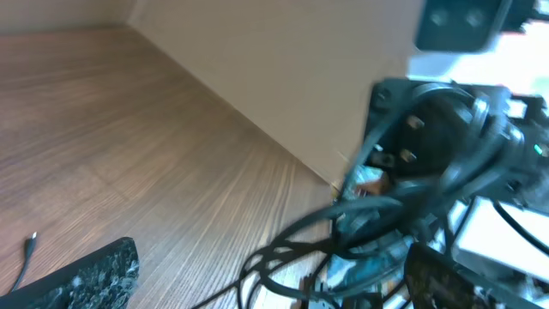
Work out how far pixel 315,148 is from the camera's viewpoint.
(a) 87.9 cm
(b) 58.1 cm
a
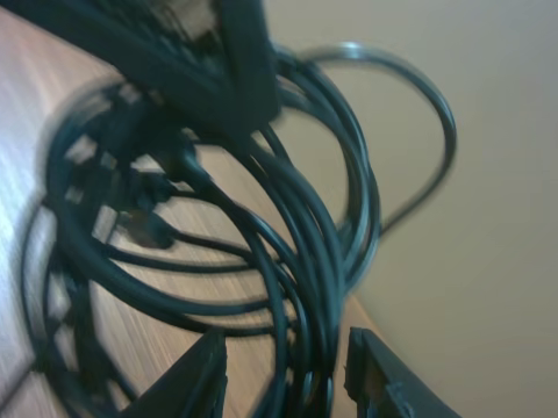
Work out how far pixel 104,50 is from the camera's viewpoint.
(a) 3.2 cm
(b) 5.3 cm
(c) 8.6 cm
c
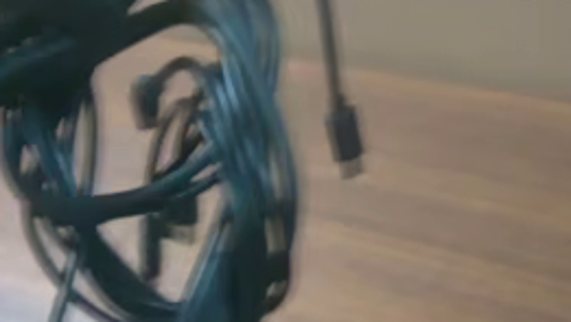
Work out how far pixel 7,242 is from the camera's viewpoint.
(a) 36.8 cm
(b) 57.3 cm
b
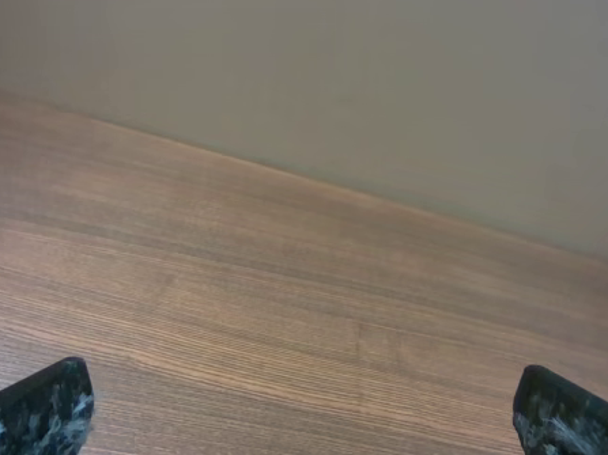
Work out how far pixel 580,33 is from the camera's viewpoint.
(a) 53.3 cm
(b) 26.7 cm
a
